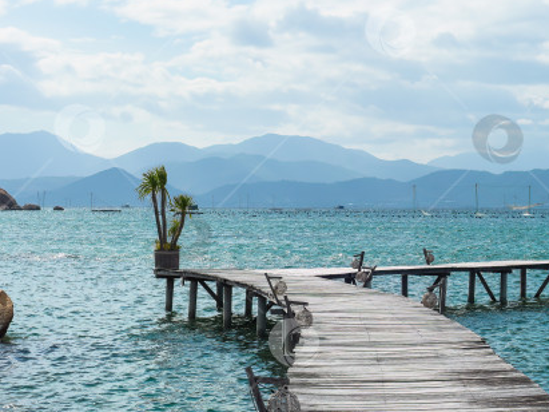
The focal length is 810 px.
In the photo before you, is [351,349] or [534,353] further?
[534,353]

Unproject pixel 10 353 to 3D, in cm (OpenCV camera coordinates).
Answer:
(-664, 376, 2113)

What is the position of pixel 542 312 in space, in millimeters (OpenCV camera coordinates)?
(10221, 4034, 29701)

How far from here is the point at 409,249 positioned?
78501 mm

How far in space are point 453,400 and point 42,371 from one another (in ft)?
39.8

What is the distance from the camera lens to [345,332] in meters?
14.8

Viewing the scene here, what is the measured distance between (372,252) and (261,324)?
173ft

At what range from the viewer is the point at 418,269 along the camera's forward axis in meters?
29.3

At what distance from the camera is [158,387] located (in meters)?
17.3

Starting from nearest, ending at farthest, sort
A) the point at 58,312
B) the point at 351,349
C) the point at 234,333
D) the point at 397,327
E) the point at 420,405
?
the point at 420,405
the point at 351,349
the point at 397,327
the point at 234,333
the point at 58,312

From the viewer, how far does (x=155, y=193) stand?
2950cm

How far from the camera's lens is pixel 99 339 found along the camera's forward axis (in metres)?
24.1

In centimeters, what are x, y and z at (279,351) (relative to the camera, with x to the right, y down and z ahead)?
(13, 346, 1918)

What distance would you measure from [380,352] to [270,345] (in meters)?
8.22

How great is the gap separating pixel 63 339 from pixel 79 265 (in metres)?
33.7

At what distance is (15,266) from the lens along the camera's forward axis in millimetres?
54807

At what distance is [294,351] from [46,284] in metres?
31.2

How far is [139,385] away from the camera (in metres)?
17.5

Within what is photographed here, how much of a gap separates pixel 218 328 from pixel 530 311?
12.3 meters

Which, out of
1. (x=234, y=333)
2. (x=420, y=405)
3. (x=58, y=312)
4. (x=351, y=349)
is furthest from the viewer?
(x=58, y=312)

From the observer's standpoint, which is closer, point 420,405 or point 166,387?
point 420,405

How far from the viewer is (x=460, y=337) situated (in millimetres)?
14071
